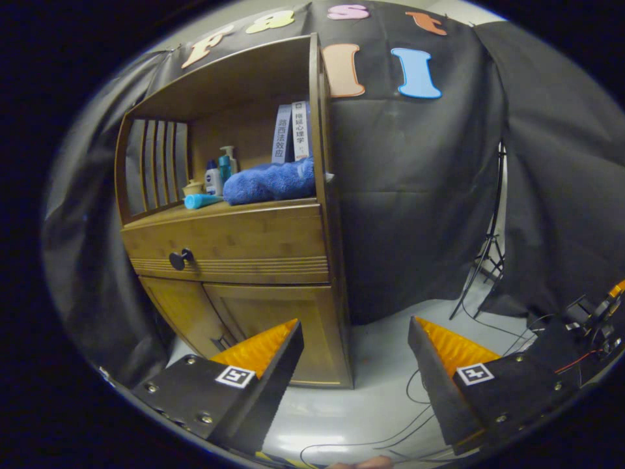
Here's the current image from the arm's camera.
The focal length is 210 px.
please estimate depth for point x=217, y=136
Point x=217, y=136 sits about 25.7 inches away.

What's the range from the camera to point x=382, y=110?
Its depth is about 22.7 inches.

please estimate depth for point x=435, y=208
Approximately 25.9 inches.

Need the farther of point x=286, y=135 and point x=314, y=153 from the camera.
point x=286, y=135

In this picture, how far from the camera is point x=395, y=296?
It's about 31.9 inches away.

